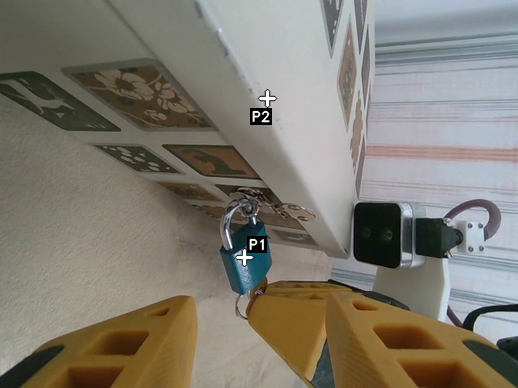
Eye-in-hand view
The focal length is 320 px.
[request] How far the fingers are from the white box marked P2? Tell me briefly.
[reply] Close to 2.4 inches.
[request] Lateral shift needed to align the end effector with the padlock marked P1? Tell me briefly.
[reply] I'd say 0.2 inches to the left.
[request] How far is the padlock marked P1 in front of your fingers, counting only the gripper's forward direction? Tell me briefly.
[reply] 1.6 inches or so.
